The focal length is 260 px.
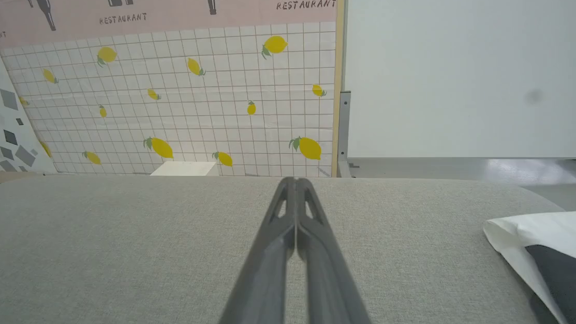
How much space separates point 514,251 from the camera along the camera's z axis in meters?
0.255

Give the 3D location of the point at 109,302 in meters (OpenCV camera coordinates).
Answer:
(-0.162, 0.128, 0.224)

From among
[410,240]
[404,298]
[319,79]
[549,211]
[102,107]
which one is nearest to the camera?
[404,298]

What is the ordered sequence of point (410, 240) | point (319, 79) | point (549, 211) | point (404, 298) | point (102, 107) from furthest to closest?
point (102, 107), point (319, 79), point (549, 211), point (410, 240), point (404, 298)

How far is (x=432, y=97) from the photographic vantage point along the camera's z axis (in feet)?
3.019

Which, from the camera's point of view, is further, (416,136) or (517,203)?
(416,136)

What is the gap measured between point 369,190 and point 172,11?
0.774 metres

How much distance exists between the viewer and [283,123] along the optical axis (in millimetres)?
866

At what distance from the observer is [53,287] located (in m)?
0.239

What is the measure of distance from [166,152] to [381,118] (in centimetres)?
84.1

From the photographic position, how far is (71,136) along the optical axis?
100.1 cm

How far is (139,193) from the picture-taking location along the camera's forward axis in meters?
0.397

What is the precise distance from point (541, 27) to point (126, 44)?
1348 millimetres

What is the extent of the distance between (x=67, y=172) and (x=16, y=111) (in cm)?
30.3

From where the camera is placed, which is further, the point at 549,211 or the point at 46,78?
the point at 46,78

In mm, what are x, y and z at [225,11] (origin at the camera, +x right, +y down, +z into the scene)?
(-182, -440, 731)

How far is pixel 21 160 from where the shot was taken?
1086 millimetres

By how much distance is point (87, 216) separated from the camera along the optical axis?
35.0 cm

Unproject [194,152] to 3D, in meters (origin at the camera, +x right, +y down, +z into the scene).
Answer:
(-0.356, -0.036, 0.964)

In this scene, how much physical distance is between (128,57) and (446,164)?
124.3cm

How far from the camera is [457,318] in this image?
0.212 meters

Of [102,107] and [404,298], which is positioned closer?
[404,298]

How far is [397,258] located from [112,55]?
3.313ft
